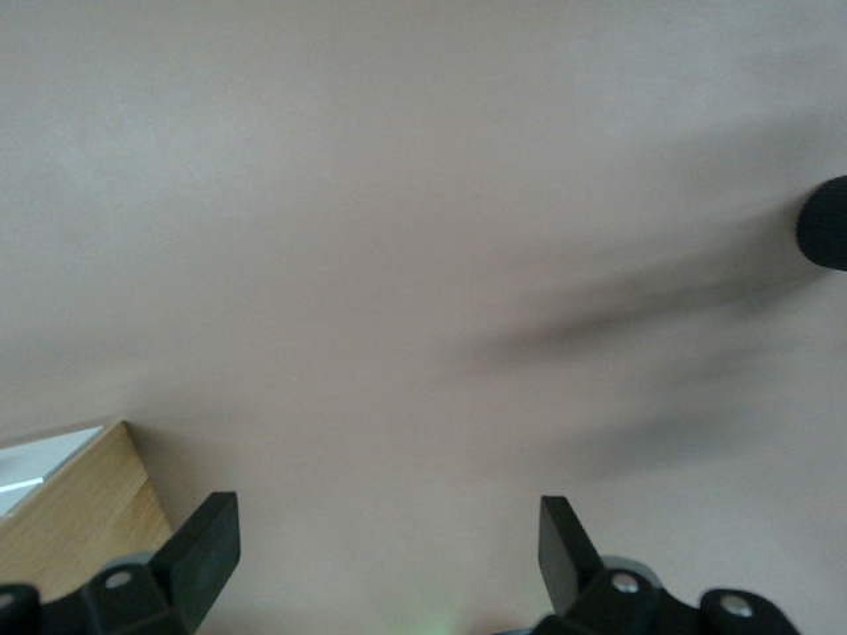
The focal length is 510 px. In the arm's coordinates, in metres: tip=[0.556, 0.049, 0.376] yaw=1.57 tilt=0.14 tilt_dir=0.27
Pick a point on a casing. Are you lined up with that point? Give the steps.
Casing: pixel (73, 511)
Spot straight below the gripper: (398, 287)
Offset right in the picture ≈ -0.293 m
Offset up in the picture ≈ -0.173 m
Picture right, in the arm's axes = (cos(yaw), sin(yaw)) = (cos(1.57), sin(1.57)) = (0.001, 1.000)
Picture up, in the arm's axes = (-sin(yaw), cos(yaw)) = (-1.000, 0.001)
Move = offset right × picture right + offset up × picture up = -0.293 × (0.001, 1.000) + (-0.173) × (-1.000, 0.001) = (0.173, -0.293) m
Target = tip + move = (0.556, 0.049) + (0.173, -0.293) = (0.729, -0.244) m
Length of the move = √(0.173² + (-0.293)²) = 0.340 m
Lined up (within 0.02 m)? 0.340 ≥ 0.02, so no
